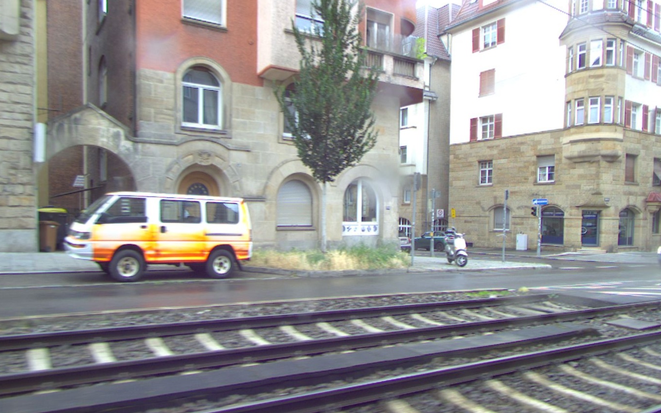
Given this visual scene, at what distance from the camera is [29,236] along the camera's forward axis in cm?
1310

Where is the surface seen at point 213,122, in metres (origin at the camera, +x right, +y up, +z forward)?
(-4.09, 2.78, 16.62)

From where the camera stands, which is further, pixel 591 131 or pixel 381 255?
pixel 591 131

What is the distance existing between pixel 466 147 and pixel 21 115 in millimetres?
31718

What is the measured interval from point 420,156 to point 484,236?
30.2 feet

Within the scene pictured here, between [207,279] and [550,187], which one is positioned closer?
[207,279]

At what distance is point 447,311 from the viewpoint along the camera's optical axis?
28.9 ft

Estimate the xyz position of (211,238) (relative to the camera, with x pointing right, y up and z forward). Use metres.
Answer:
(-2.88, -0.74, 11.43)

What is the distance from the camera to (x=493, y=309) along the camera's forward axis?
9372 millimetres

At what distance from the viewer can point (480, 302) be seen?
9.71 m

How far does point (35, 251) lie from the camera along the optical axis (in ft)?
42.0

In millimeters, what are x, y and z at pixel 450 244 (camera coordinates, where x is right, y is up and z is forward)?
(4284, -1338, 17679)

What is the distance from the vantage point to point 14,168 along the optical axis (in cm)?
1290

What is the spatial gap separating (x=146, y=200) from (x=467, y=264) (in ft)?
35.2

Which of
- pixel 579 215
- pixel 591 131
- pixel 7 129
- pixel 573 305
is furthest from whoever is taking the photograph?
pixel 579 215

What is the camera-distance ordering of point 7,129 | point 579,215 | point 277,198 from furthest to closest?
point 579,215 > point 277,198 > point 7,129

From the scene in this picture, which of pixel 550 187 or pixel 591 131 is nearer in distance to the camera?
pixel 591 131

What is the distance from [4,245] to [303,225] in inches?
394

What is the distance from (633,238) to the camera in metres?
33.5

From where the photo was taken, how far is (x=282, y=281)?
1316 cm

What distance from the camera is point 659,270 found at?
1787 centimetres

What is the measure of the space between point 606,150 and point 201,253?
27.9 m

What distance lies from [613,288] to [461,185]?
2772 centimetres
